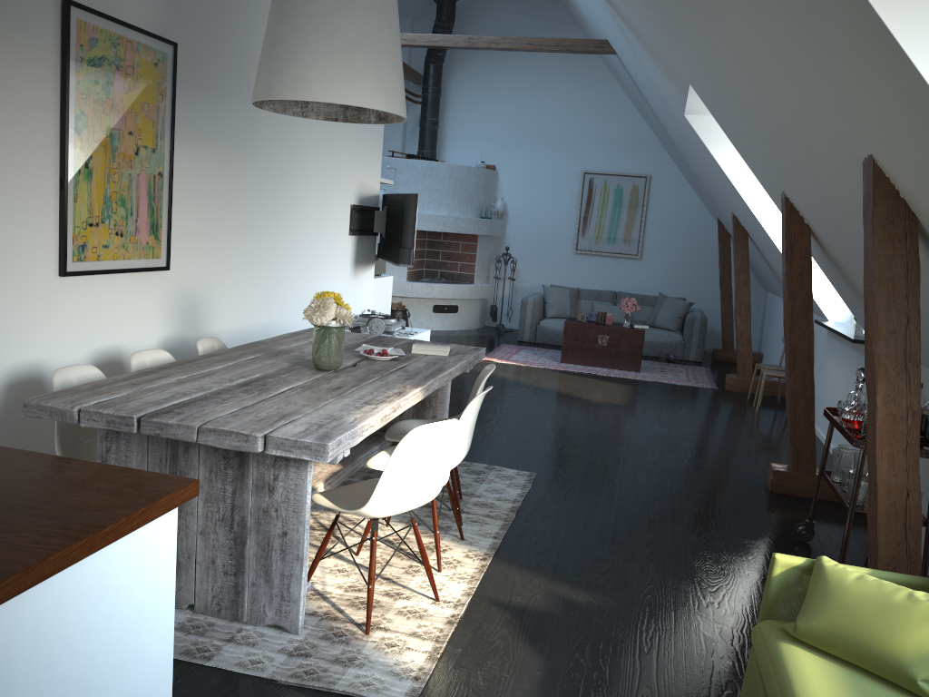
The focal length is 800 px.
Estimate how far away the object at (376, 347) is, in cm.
439.5
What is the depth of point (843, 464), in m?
3.960
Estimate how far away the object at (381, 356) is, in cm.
418.2
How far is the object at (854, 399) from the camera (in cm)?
378.7
